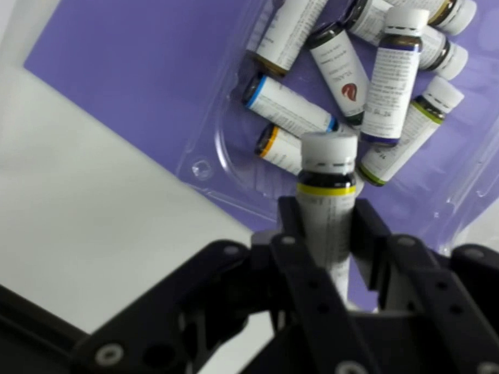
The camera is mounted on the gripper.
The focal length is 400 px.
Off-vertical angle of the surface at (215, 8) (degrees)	90°
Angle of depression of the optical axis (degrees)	67°
